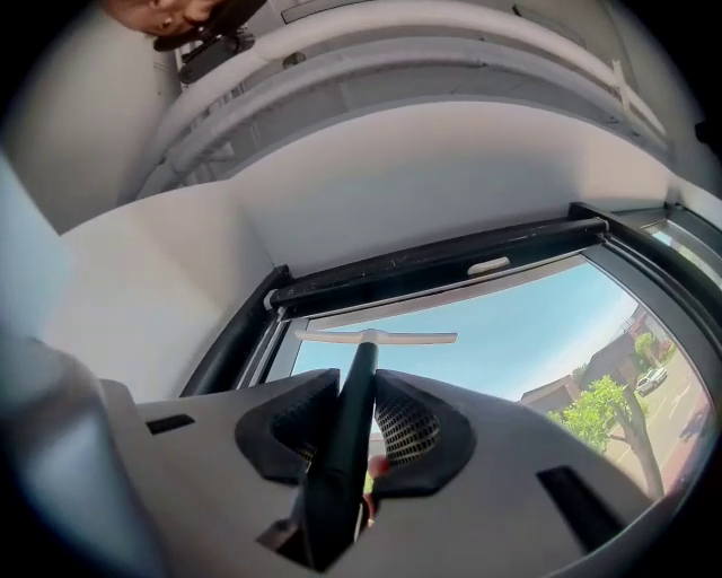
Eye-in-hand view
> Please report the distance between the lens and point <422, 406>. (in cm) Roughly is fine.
6 cm
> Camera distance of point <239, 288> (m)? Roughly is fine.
0.32 m
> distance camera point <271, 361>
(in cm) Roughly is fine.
25 cm
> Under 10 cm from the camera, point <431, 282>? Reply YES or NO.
NO
